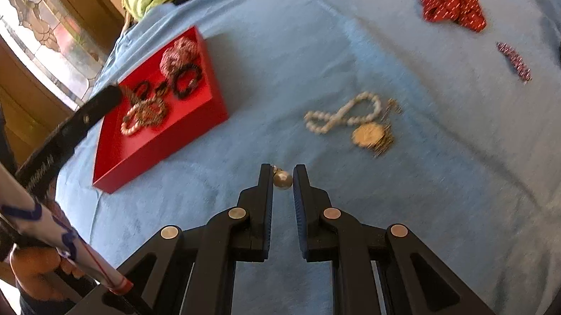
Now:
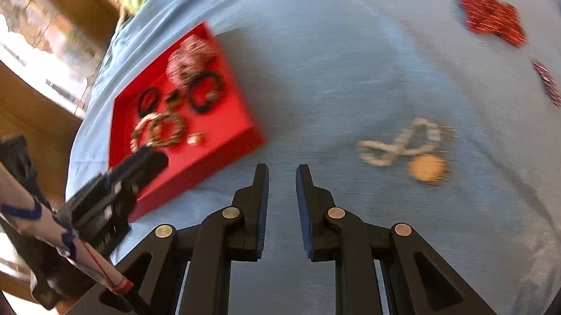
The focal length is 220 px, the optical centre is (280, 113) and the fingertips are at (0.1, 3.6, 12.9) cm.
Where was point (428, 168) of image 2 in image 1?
[370, 135]
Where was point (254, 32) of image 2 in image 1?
[235, 35]
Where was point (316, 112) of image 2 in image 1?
[273, 93]
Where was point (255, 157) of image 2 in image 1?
[217, 131]
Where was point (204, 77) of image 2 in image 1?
[187, 69]
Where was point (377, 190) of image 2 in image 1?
[317, 155]
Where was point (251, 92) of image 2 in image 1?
[223, 81]
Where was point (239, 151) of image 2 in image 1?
[205, 127]
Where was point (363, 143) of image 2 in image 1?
[308, 115]
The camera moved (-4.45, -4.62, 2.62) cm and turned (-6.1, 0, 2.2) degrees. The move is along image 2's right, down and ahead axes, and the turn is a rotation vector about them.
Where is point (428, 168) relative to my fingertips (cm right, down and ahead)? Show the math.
In image 1: (370, 135)
Lens distortion: too large to triangulate
Estimated depth: about 14.1 cm
Right of the camera: about 11.7 cm
Down from the camera: about 4.3 cm
Offset = (right, down, depth) - fingertips = (11.7, 4.3, 14.1) - (0.1, 3.6, 12.9) = (11.6, 0.7, 1.2) cm
Would closing now pinch that exact spot? no
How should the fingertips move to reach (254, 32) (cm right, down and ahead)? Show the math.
In image 1: (235, 35)
Lens distortion: too large to triangulate
Estimated depth: about 31.1 cm
Right of the camera: about -3.8 cm
Down from the camera: about -12.2 cm
Offset = (right, down, depth) - fingertips = (-3.8, -12.2, 31.1) - (0.1, 3.6, 12.9) = (-3.9, -15.8, 18.2) cm
Would closing now pinch that exact spot? no
